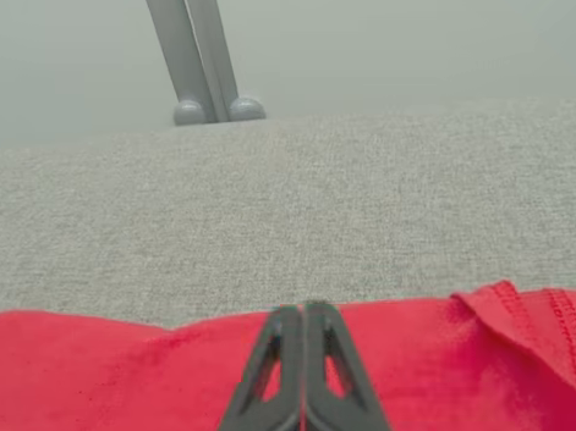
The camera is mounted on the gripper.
point 78,330 range from camera: 8.3 inches
point 32,108 distance to camera: 29.4 inches
depth of point 84,352: 7.9 inches
